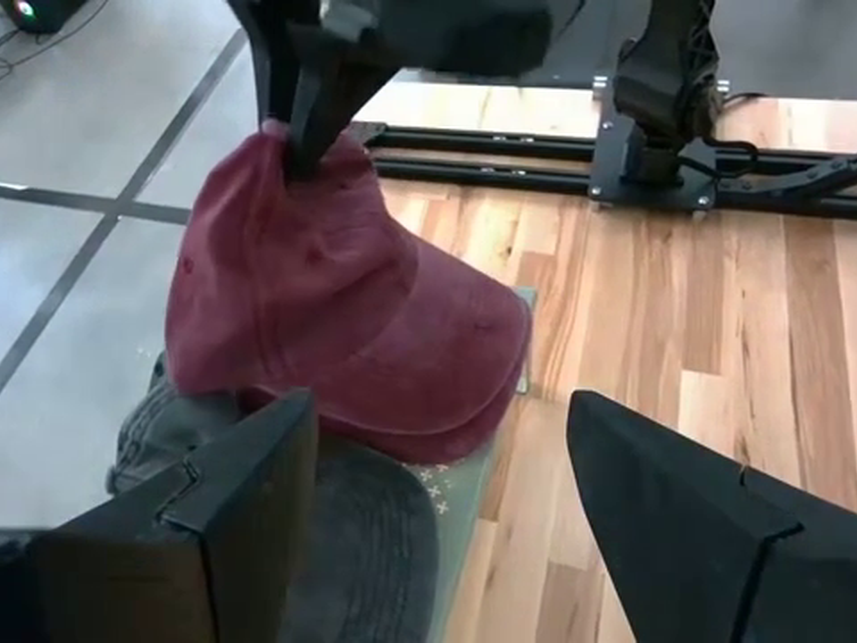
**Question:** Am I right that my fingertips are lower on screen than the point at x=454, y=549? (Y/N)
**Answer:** N

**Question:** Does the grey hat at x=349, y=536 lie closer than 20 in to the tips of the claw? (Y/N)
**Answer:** Y

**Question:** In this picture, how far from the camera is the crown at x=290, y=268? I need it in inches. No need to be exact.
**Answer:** 11 in

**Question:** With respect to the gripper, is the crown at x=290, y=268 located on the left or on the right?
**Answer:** left

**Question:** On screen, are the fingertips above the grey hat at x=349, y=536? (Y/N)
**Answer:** Y

